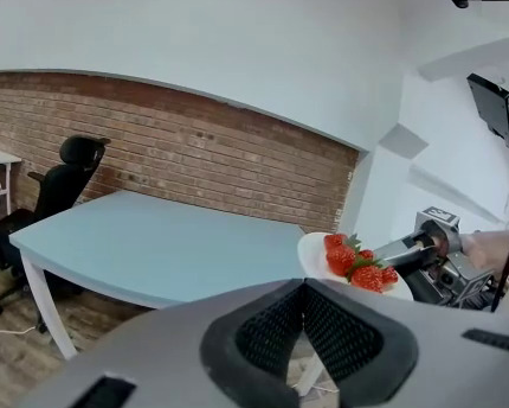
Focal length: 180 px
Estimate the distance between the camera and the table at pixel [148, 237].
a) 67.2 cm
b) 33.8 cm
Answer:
a
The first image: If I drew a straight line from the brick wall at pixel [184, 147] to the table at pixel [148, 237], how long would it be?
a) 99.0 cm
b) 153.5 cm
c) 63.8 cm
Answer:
c
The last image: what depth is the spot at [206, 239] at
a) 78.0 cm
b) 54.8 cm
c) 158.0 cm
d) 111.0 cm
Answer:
a
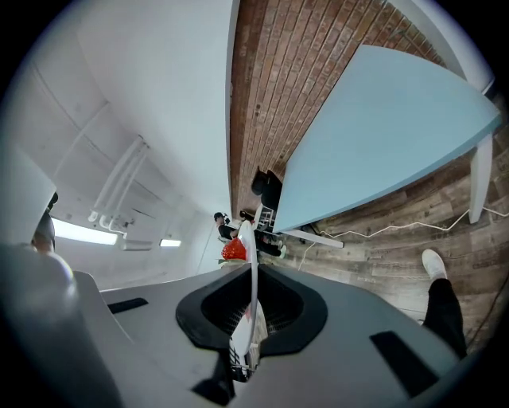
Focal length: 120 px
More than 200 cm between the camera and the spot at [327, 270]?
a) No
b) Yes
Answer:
a
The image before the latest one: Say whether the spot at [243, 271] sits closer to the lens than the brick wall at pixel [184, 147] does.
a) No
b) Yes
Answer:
b
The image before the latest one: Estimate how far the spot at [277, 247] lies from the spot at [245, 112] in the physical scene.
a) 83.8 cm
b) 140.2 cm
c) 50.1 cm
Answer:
a
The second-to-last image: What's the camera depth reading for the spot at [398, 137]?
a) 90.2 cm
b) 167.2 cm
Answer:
a
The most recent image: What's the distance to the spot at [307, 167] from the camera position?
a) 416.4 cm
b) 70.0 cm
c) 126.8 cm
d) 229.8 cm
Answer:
b
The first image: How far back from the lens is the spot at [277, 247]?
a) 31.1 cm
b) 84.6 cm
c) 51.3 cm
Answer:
b
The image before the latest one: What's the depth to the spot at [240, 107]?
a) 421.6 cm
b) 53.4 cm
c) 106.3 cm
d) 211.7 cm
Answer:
c
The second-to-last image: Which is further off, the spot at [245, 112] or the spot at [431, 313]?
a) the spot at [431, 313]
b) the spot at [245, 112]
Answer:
b
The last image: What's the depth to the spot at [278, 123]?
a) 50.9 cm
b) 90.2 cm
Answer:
b
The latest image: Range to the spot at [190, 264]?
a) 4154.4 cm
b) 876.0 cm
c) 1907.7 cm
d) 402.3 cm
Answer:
d
